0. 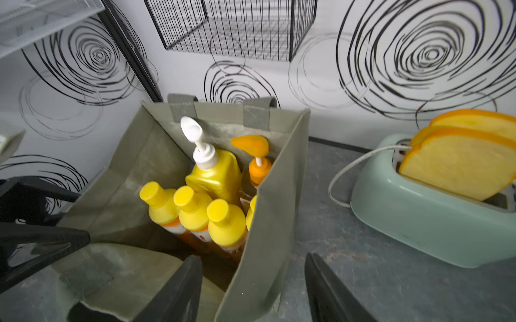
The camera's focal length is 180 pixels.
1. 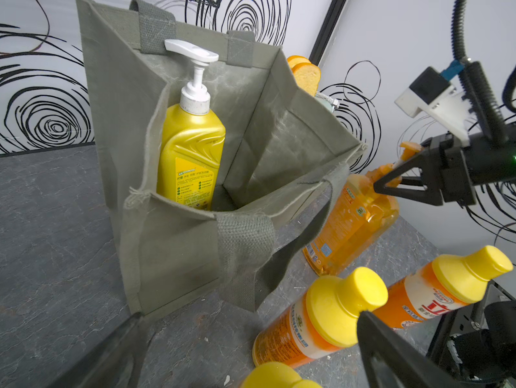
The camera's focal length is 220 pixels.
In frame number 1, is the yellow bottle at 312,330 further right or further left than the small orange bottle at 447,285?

Left.

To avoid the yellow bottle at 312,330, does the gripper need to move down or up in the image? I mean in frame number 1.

Up.

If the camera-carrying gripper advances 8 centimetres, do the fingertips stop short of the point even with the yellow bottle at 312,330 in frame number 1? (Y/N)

N.

